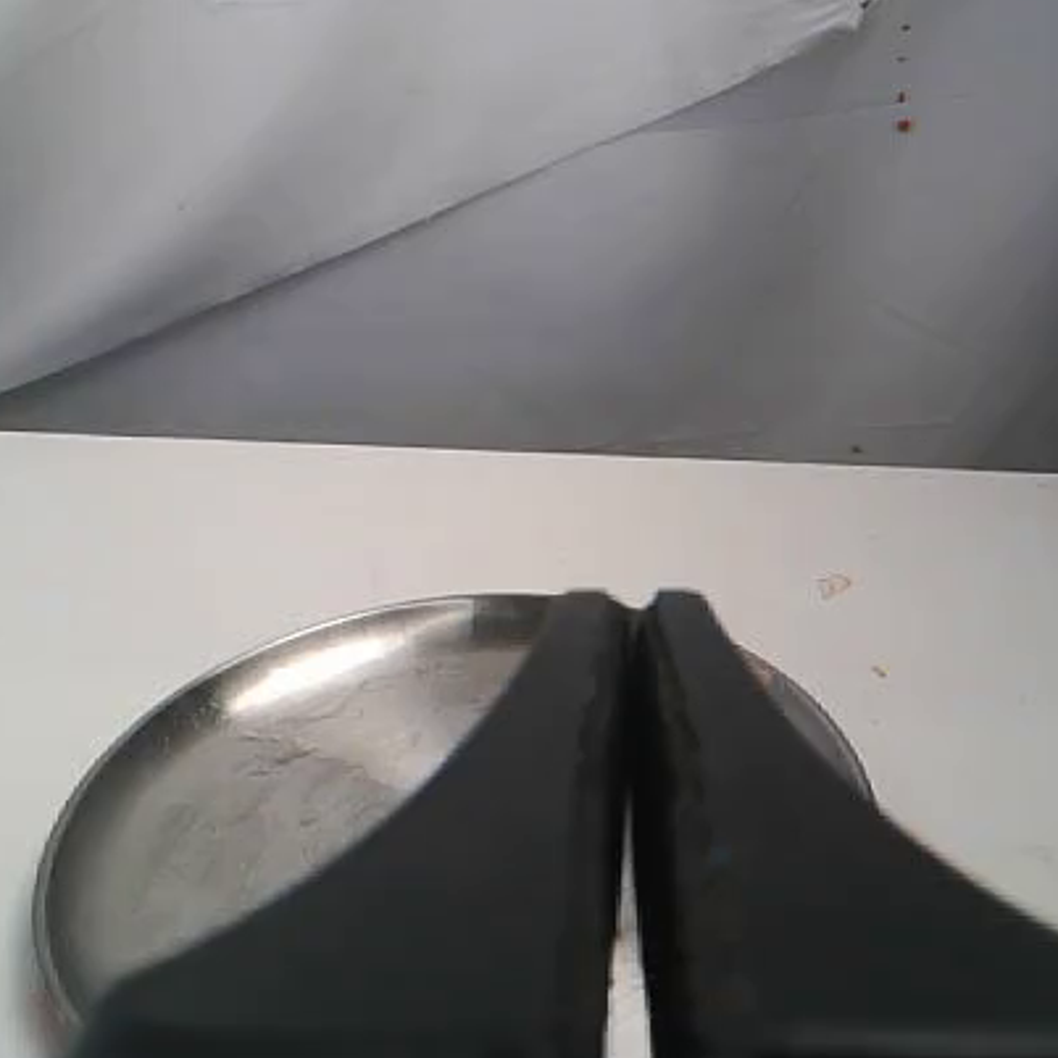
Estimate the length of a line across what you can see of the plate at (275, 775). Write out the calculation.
Actual size ≈ 22.1 cm
Edges: (33, 921), (525, 595)
Size in pixels = sqrt((525 - 33)^2 + (921 - 595)^2) = 590 px
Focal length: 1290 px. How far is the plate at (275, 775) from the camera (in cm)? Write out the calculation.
Distance = focal length * actual size / size in pixels = 1290 * 22.1 / 590 = 48.3 cm
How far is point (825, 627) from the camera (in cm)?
56.5
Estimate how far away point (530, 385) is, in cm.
95.3
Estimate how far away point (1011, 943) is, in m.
0.065
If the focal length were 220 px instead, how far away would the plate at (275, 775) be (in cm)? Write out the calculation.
Distance = focal length * actual size / size in pixels = 220 * 22.1 / 590 = 8.2 cm
